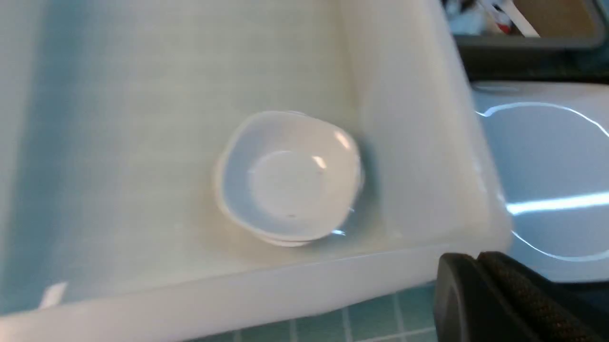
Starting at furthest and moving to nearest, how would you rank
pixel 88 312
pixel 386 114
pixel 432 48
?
pixel 386 114, pixel 432 48, pixel 88 312

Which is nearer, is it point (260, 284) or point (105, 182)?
point (260, 284)

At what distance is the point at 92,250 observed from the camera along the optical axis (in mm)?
370

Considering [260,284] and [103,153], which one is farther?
[103,153]

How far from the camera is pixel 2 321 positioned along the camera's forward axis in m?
0.21

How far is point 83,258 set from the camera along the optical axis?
0.37 meters

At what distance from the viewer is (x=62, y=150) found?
15.78 inches

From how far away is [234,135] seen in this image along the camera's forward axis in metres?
0.43

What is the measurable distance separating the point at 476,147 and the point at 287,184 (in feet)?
0.61

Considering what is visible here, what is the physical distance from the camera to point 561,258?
43.7 centimetres

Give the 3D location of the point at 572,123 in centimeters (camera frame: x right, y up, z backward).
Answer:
(31.2, 6.2, -50.7)

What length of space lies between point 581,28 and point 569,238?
227 millimetres

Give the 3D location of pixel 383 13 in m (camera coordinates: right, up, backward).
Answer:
(0.073, 0.154, -0.407)

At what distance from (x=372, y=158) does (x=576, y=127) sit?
25.9cm

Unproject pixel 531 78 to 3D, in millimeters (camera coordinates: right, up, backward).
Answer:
(272, 118, -523)

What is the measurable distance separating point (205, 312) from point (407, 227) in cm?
21.1

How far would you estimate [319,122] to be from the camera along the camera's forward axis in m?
0.43

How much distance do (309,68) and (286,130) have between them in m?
0.09

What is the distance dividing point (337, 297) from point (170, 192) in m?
0.22

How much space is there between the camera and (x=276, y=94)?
463mm

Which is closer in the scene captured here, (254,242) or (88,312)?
(88,312)

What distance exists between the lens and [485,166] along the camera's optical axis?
0.975 ft

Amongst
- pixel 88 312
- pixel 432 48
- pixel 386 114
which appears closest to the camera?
pixel 88 312
